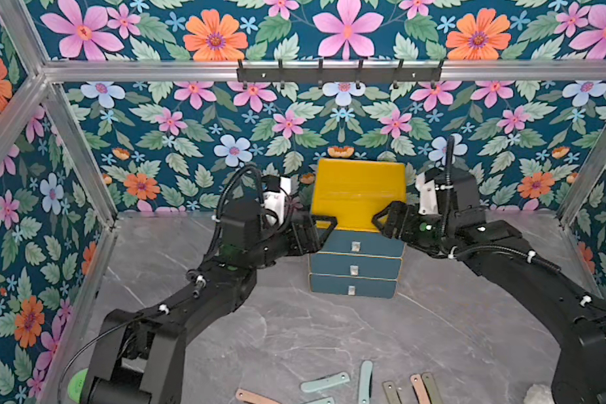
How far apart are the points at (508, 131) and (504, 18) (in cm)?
27.0
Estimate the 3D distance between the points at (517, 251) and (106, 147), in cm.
92.5
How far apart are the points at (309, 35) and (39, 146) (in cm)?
59.2
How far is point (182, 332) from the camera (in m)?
0.527
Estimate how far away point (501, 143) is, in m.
1.101
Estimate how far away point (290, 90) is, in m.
1.000
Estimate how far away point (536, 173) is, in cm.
116.6
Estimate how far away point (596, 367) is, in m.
0.513
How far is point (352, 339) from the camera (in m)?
1.001
